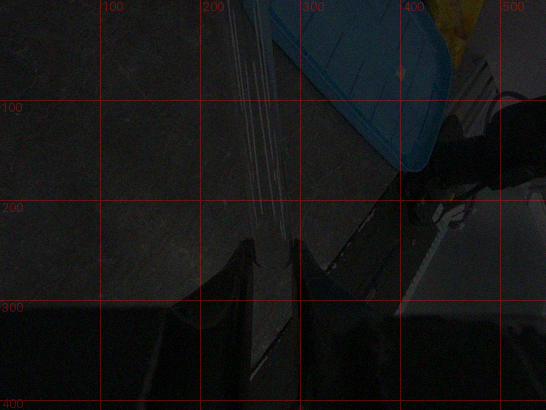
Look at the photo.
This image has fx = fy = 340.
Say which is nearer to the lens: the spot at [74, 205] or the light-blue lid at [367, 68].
The spot at [74, 205] is closer to the camera.

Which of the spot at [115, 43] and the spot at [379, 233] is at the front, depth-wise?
That would be the spot at [115, 43].

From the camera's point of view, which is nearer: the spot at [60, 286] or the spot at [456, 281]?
The spot at [60, 286] is closer.

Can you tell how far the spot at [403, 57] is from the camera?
It's 17.5 inches away.

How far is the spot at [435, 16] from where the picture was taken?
Roughly 19.3 inches.

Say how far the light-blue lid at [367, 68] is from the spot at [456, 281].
It comes to 13.2 inches.

